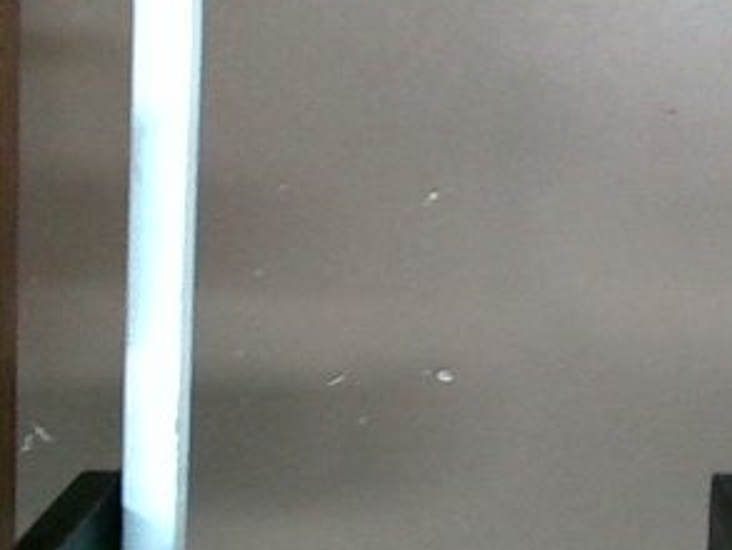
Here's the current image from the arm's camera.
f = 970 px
The depth of point (x=550, y=238) exceeds that of point (x=138, y=358) by 15.1 centimetres.
Of point (x=366, y=86) and the handle at pixel (x=161, y=316), the one with the larger depth is point (x=366, y=86).
From the viewpoint of this photo, point (x=720, y=371) is 29.7 centimetres away.
Of point (x=720, y=353) and point (x=148, y=53), the one in front from the camera's view is point (x=148, y=53).
In camera coordinates, point (x=241, y=291) has a depth of 29.3 centimetres.
The estimated distance from the handle at pixel (x=161, y=316) to point (x=550, y=238) is 17.4 centimetres.
The distance of point (x=148, y=53) from point (x=720, y=371) is about 22.6 centimetres.
